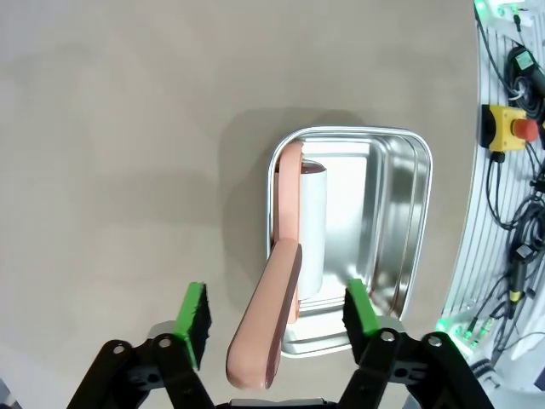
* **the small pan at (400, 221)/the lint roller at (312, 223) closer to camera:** the lint roller
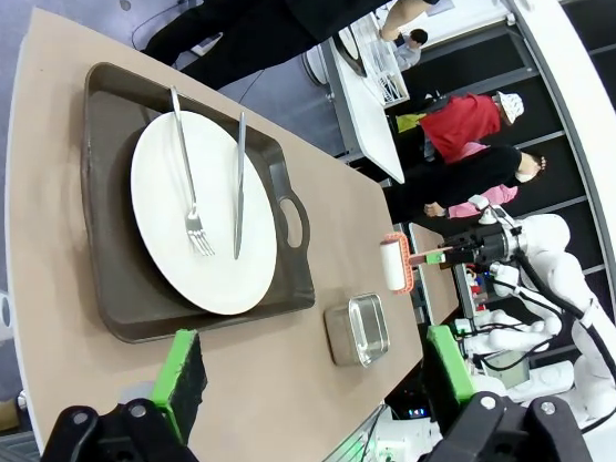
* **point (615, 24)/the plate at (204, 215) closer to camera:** the plate at (204, 215)
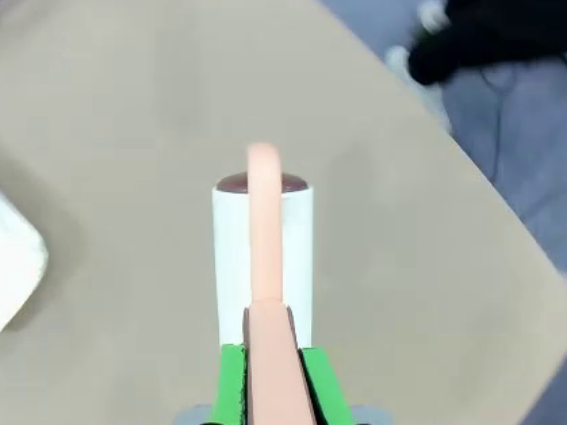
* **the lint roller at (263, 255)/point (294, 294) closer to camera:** the lint roller at (263, 255)
